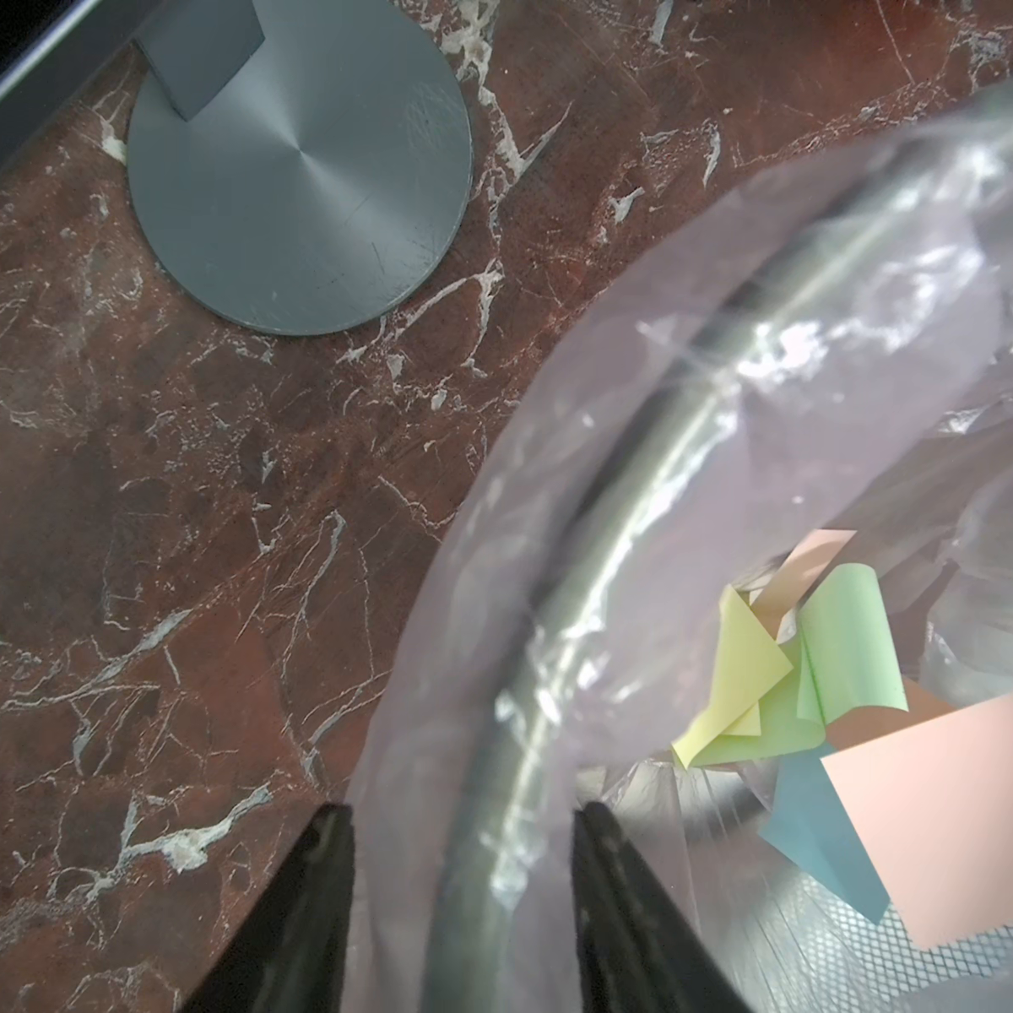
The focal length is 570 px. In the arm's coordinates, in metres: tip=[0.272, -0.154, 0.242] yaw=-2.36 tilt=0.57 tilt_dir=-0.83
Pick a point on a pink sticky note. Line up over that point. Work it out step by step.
Pink sticky note: at (1004, 825)
Going straight down, the gripper lands at: (460, 825)
Offset right in the image ≈ 0.166 m
Offset up in the image ≈ -0.033 m
Image right, in the arm's axes = (cos(yaw), sin(yaw)) = (cos(-2.36), sin(-2.36)) = (-0.710, -0.704)
Image up, in the arm's axes = (-sin(yaw), cos(yaw)) = (0.704, -0.710)
Move = offset right × image right + offset up × image up = 0.166 × (-0.710, -0.704) + (-0.033) × (0.704, -0.710) = (-0.141, -0.093) m
Target = tip + move = (0.272, -0.154) + (-0.141, -0.093) = (0.131, -0.247) m
Distance to move = √((-0.141)² + (-0.093)²) = 0.169 m
Lined up before moving (within 0.02 m)? 0.169 ≥ 0.02, so no
